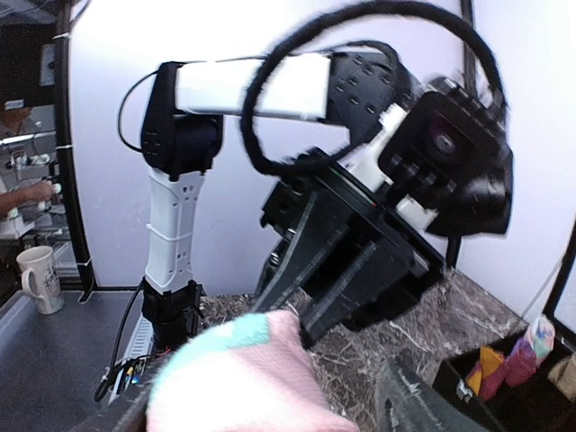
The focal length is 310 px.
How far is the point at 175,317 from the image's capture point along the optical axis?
0.48m

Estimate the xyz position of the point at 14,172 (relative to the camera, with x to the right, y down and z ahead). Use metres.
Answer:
(-0.728, -0.122, 0.626)

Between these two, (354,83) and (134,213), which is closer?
(354,83)

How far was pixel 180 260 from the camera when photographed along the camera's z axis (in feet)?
1.40

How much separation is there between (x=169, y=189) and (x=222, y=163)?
1.011 feet

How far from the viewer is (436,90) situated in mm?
84

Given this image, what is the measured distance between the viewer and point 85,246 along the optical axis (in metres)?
0.64

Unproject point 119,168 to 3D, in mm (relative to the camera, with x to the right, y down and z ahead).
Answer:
(-355, -106, 615)

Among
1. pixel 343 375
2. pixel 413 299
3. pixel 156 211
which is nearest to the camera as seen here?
pixel 413 299

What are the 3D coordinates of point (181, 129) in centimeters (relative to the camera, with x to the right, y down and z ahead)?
(-10.9, -9.7, 32.1)

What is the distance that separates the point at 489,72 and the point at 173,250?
407 millimetres

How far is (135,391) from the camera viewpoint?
2.63 inches

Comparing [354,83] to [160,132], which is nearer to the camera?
[354,83]

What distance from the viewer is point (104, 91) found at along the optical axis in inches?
21.83

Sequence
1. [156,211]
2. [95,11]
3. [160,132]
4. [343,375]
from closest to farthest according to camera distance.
[160,132]
[156,211]
[343,375]
[95,11]

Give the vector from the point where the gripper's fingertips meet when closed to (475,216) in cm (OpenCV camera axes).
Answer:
(12.9, -5.2, 8.2)

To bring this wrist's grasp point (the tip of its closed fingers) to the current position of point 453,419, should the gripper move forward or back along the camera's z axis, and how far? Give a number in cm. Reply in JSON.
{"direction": "back", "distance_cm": 4.1}

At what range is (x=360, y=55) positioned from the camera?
0.19m

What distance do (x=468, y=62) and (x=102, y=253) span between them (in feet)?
3.52

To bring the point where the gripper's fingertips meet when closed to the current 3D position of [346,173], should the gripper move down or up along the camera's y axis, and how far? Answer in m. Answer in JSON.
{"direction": "up", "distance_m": 0.074}

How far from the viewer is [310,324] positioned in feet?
0.37

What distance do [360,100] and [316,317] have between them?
0.15 m

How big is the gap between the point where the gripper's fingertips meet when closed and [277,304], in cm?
2.8

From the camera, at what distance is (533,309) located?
1.714ft

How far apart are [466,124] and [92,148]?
70.5 centimetres

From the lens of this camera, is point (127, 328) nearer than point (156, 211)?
No

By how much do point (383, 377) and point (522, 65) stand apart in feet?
2.59
